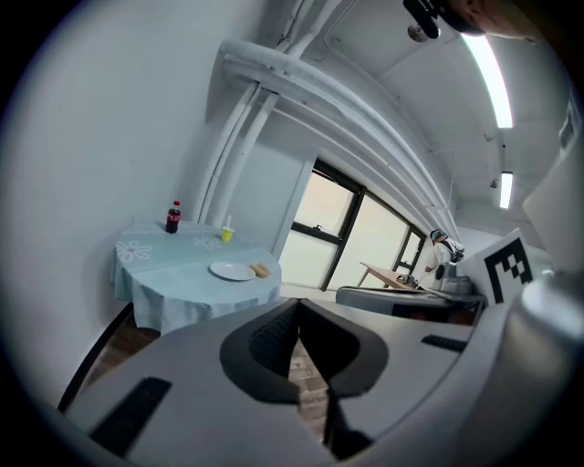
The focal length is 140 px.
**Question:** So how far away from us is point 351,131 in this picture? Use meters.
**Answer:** 1.048 meters

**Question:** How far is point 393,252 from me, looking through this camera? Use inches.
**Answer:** 95.1 inches

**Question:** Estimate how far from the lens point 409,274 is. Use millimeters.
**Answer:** 2794 millimeters

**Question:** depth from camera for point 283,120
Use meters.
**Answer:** 1.112 meters

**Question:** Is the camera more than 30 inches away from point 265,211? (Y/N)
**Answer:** Y

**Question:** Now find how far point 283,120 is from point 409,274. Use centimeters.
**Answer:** 404.2 centimeters

